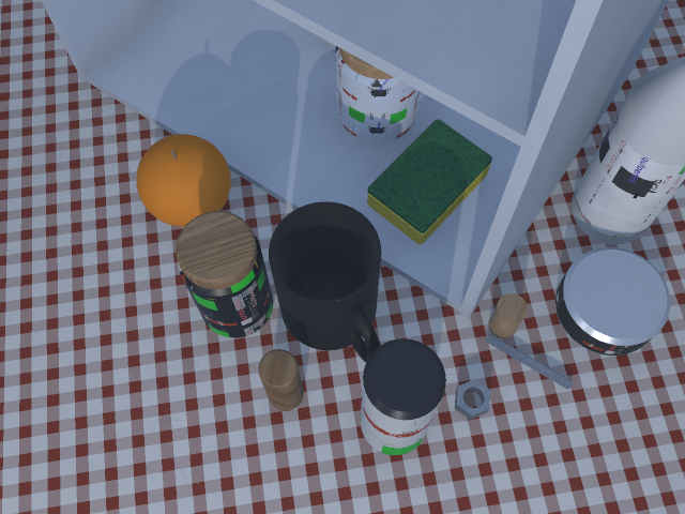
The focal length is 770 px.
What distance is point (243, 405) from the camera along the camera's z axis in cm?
61.4

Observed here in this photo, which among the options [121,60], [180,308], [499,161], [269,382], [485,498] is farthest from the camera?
[121,60]

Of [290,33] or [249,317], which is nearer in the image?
[249,317]

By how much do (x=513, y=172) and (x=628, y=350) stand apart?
25.4 centimetres

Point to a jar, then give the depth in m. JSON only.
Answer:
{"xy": [225, 273], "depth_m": 0.531}

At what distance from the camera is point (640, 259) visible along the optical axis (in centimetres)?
62.6

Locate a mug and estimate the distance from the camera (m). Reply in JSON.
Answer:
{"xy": [324, 270], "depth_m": 0.658}

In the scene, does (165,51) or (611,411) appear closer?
(611,411)

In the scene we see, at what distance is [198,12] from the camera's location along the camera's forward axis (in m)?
0.768

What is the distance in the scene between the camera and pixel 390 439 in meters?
0.540

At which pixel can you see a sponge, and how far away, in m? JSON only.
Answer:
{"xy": [428, 181], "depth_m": 0.652}

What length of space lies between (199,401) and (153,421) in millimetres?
39

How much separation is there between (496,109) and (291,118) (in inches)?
13.17

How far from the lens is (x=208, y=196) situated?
63.2 cm

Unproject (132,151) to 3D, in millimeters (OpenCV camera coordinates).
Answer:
(-196, -98, 713)

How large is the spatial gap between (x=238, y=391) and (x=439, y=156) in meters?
0.261

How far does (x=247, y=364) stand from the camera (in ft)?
2.061

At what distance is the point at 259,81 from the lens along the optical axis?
2.403ft

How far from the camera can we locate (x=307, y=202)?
67.8 cm

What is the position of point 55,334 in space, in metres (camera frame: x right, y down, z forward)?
(-0.240, 0.065, 0.640)

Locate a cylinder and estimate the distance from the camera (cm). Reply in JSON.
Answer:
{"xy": [507, 316], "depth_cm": 59.9}
